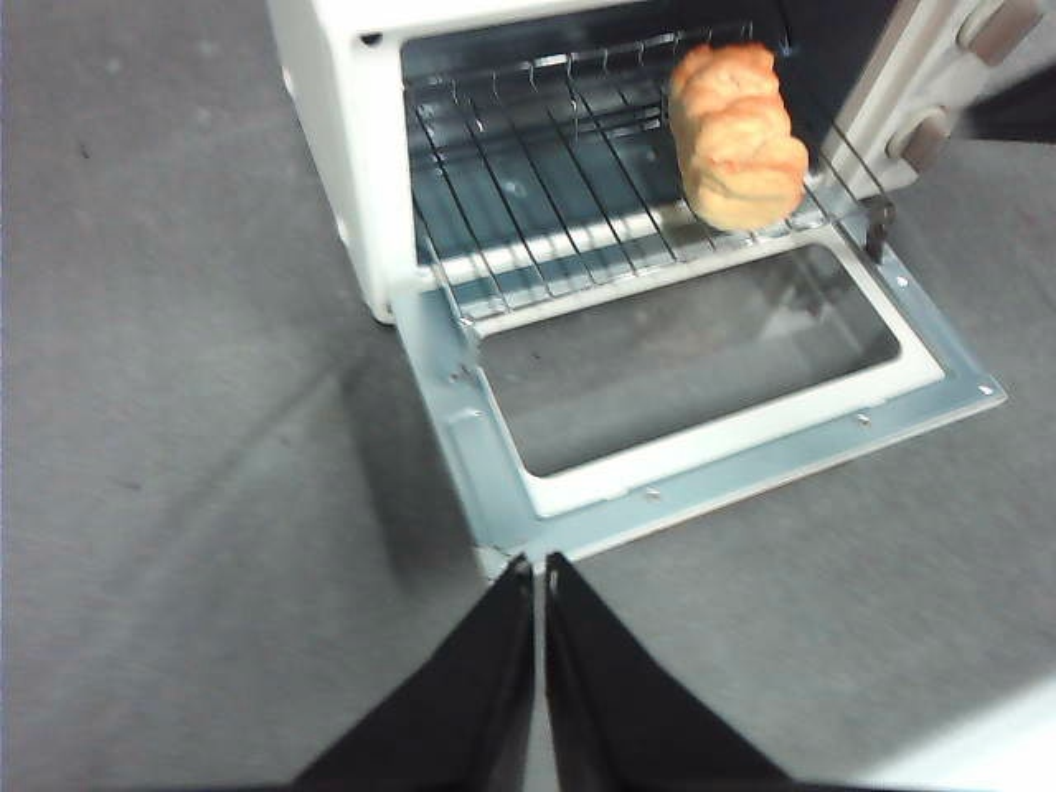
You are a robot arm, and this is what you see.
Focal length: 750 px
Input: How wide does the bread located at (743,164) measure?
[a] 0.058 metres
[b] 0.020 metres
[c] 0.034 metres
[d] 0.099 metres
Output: [a]
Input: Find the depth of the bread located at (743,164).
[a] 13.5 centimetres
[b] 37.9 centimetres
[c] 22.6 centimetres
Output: [b]
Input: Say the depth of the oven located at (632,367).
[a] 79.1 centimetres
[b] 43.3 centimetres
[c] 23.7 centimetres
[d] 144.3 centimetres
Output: [b]
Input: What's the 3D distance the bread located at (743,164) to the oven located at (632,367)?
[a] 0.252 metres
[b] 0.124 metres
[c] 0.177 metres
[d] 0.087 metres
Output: [b]
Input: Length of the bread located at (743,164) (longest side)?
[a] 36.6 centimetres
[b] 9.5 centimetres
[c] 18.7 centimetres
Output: [b]
